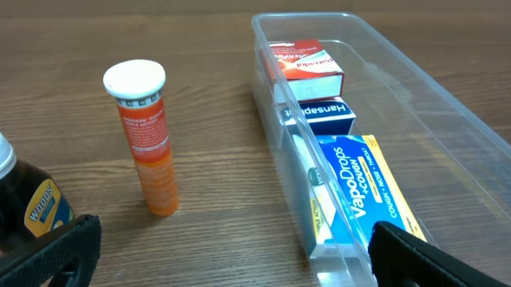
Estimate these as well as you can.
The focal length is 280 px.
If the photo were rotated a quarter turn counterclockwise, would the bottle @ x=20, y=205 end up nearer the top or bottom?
Bottom
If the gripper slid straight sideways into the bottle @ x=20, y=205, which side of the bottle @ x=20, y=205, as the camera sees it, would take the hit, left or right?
Right
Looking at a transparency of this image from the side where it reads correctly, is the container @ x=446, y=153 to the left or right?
Right
